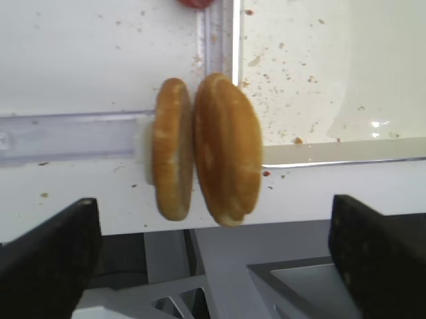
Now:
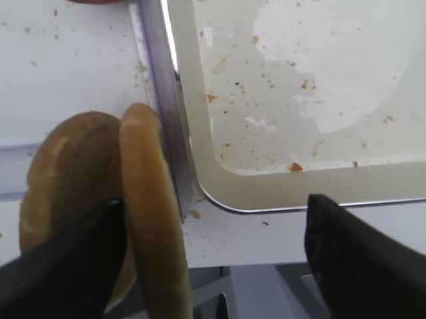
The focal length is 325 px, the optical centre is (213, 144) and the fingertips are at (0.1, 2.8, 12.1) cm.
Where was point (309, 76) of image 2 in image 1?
[314, 74]
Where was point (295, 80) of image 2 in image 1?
[304, 76]
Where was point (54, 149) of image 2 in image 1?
[174, 90]
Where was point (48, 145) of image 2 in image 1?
[168, 88]
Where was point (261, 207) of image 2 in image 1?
[277, 164]
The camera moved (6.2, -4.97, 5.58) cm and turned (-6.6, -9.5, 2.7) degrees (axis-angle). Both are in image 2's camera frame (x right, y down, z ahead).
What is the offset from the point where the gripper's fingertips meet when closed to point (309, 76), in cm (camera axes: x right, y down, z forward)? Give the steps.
In image 1: (314, 74)
Lens distortion: small
Without the rotation = (314, 74) rotated by (6.6, 9.5, -2.7) degrees = (377, 20)
Shift in x = 377 - 309 = 68 px
Pixels from centre = 377 - 213 = 164 px
Depth = (focal length * move right - pixels from centre * move ahead) / shift = (325 * 6.2 - 164 * 5.58) / 68 = (2015 - 915.12) / 68 = 1099.88 / 68 = 16.2 cm
Right of the camera = (x - centre x) * depth / focal length = (309 - 213) * 16.2 / 325 = 4.8 cm
Down from the camera = (y - centre y) * depth / focal length = (76 - 144) * 16.2 / 325 = -3.4 cm
Offset = (right, down, depth) - fingertips = (4.8, -3.4, 16.2) - (0.1, 2.8, 12.1) = (4.7, -6.2, 4.1) cm
Would closing now pinch that exact spot? no
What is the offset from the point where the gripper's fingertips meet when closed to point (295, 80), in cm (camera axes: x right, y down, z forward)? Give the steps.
In image 1: (304, 76)
Lens distortion: small
Without the rotation = (304, 76) rotated by (6.6, 9.5, -2.7) degrees = (365, 24)
Shift in x = 365 - 295 = 70 px
Pixels from centre = 365 - 213 = 152 px
Depth = (focal length * move right - pixels from centre * move ahead) / shift = (325 * 6.2 - 152 * 5.58) / 70 = (2015 - 848.16) / 70 = 1166.84 / 70 = 16.7 cm
Right of the camera = (x - centre x) * depth / focal length = (295 - 213) * 16.7 / 325 = 4.2 cm
Down from the camera = (y - centre y) * depth / focal length = (80 - 144) * 16.7 / 325 = -3.3 cm
Offset = (right, down, depth) - fingertips = (4.2, -3.3, 16.7) - (0.1, 2.8, 12.1) = (4.1, -6.1, 4.6) cm
Would closing now pinch that exact spot? no
